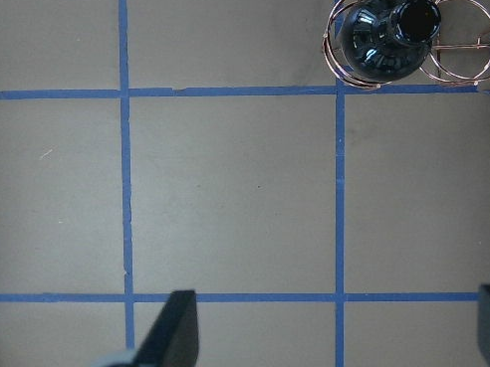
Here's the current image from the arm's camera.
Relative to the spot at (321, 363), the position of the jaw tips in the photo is higher.
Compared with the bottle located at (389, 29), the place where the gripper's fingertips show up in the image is lower.
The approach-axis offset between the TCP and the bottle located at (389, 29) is 5.3 inches.
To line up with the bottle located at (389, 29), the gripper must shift right.
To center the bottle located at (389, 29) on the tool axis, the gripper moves 1.7 inches to the right and 4.2 inches up.
